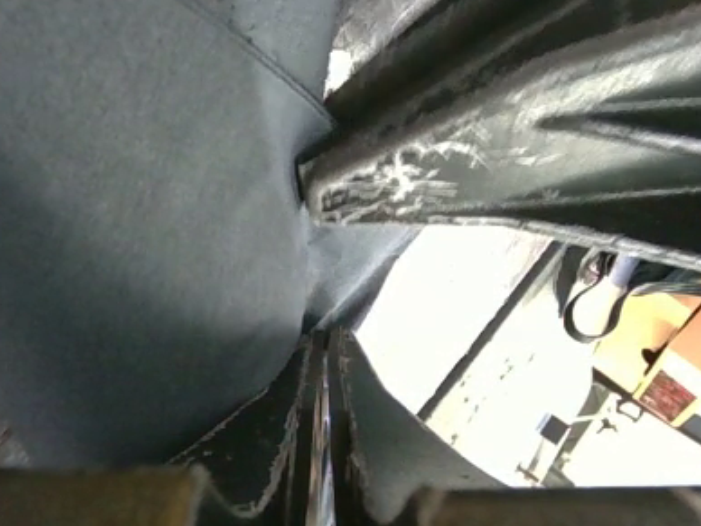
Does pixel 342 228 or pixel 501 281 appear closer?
pixel 342 228

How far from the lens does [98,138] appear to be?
6.9 centimetres

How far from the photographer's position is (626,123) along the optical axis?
88 millimetres

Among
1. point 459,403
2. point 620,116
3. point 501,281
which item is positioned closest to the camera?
point 620,116

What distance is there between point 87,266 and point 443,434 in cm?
28.0

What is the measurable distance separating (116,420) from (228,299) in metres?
0.022

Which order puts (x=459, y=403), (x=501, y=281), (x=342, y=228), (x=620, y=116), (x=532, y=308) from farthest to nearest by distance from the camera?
(x=532, y=308) > (x=459, y=403) > (x=501, y=281) > (x=342, y=228) > (x=620, y=116)

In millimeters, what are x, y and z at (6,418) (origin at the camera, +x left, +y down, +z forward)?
(44, 20, 89)

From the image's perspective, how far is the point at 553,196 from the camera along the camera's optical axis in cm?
10.5

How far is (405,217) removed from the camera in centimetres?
10.7

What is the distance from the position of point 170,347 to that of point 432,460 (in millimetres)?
37

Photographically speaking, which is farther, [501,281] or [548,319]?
[548,319]

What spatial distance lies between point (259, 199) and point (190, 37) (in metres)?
0.027

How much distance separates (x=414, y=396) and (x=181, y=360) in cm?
17.6

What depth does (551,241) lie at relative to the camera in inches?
12.57

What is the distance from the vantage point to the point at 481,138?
8.9 cm

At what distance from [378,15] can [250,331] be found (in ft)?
0.173

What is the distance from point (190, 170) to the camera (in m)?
0.081

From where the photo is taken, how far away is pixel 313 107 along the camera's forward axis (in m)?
0.095

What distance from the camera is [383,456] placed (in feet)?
0.278

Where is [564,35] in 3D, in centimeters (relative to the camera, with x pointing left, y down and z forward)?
(-2.4, -2.5, 7.8)

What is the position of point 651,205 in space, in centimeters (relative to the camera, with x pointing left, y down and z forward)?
(-4.5, -0.9, 10.7)

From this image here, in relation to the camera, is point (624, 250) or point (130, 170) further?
point (624, 250)
